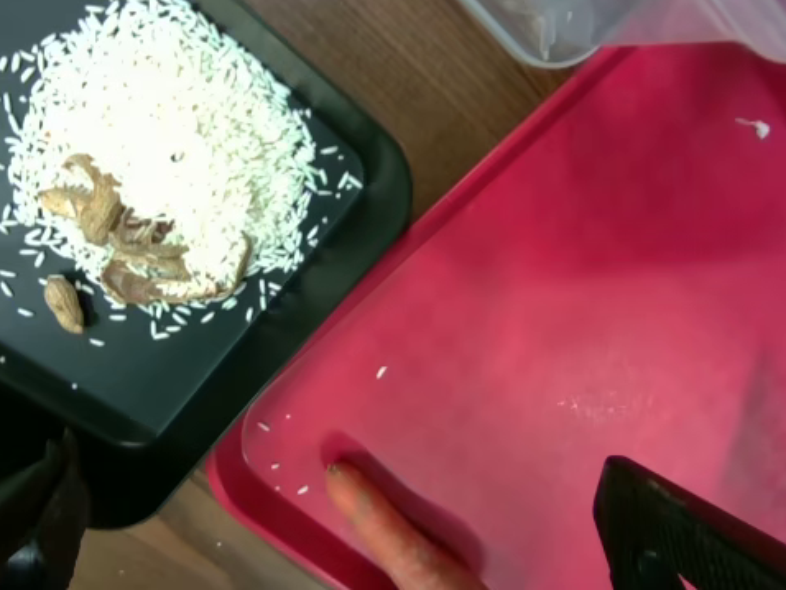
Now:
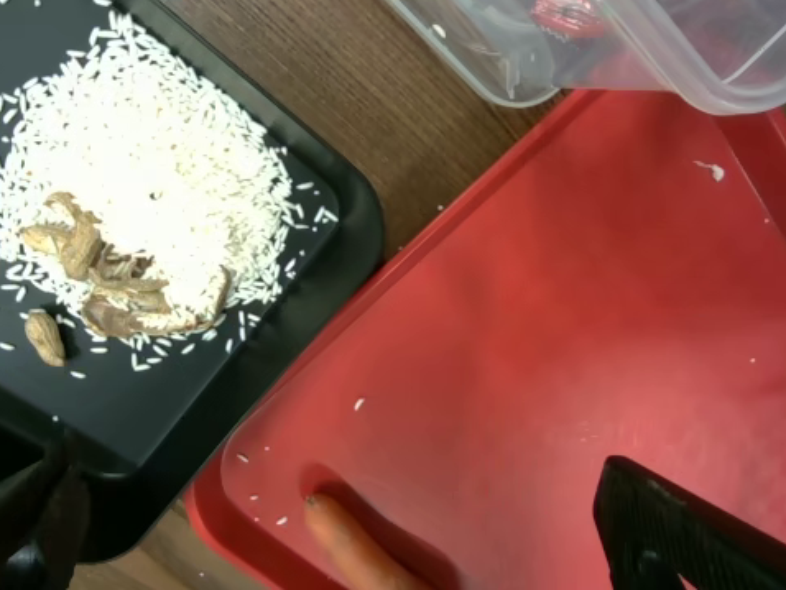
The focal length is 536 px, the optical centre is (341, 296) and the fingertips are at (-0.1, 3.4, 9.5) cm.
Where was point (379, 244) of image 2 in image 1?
[405, 211]
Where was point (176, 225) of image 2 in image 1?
[197, 189]
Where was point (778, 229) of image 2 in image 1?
out of view
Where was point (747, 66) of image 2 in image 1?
out of view
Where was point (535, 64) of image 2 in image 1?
[572, 23]
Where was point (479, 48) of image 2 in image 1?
[513, 5]
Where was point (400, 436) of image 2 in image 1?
[423, 405]
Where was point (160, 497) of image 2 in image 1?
[179, 465]
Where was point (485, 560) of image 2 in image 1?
[508, 531]
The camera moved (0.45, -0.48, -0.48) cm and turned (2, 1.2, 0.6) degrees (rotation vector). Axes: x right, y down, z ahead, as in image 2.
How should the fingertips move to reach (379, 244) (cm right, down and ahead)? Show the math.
In image 1: (405, 211)
Lens distortion: small
Corrected for the turn = (405, 211) rotated by (-2, -1.2, -0.6) degrees = (393, 230)
Shift in x = 393 - 379 = 14 px
Pixels from centre = 393 - 341 = 52 px
Depth = (focal length * move right - pixels from centre * move ahead) / shift = (536 * 0.45 - 52 * (-0.48)) / 14 = (241.2 - (-24.96)) / 14 = 266.16 / 14 = 19.0 cm
Right of the camera = (x - centre x) * depth / focal length = (379 - 341) * 19.0 / 536 = 1.3 cm
Down from the camera = (y - centre y) * depth / focal length = (244 - 296) * 19.0 / 536 = -1.8 cm
Offset = (right, down, depth) - fingertips = (1.3, -1.8, 19.0) - (-0.1, 3.4, 9.5) = (1.4, -5.2, 9.5) cm
Is that point where the fingertips would close? no
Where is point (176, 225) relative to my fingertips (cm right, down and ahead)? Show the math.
In image 1: (197, 189)
Lens distortion: small
Corrected for the turn = (197, 189) rotated by (-2, -1.2, -0.6) degrees = (185, 209)
Shift in y = 209 - 225 = -16 px
Pixels from centre = 209 - 296 = -87 px
Depth = (focal length * move down - pixels from centre * move ahead) / shift = (536 * (-0.48) - (-87) * (-0.48)) / (-16) = (-257.28 - 41.76) / (-16) = -299.04 / (-16) = 18.7 cm
Right of the camera = (x - centre x) * depth / focal length = (176 - 341) * 18.7 / 536 = -5.8 cm
Down from the camera = (y - centre y) * depth / focal length = (225 - 296) * 18.7 / 536 = -2.5 cm
Offset = (right, down, depth) - fingertips = (-5.8, -2.5, 18.7) - (-0.1, 3.4, 9.5) = (-5.7, -5.9, 9.2) cm
Is that point where the fingertips would close? no
